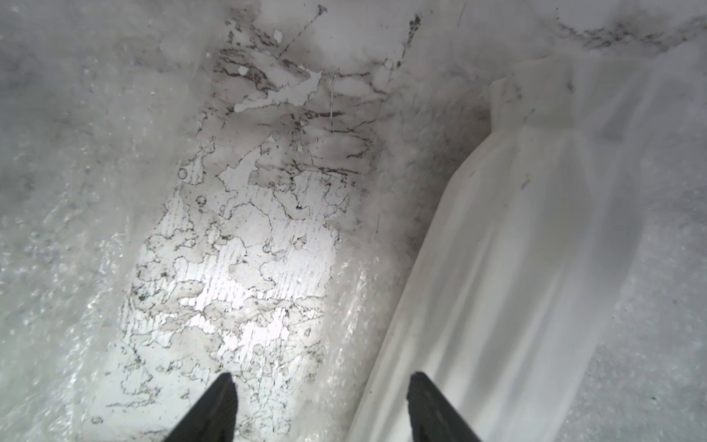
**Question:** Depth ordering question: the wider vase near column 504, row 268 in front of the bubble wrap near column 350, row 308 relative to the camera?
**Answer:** yes

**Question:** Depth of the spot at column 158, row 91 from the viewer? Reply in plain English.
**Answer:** It's 14.1 centimeters away.

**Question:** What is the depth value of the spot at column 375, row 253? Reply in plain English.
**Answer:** About 18.2 centimeters from the camera.

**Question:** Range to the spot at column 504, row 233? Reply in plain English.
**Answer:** 12.4 centimeters or so.

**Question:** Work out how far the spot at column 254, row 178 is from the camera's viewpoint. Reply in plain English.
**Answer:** I'd estimate 15.9 centimeters.

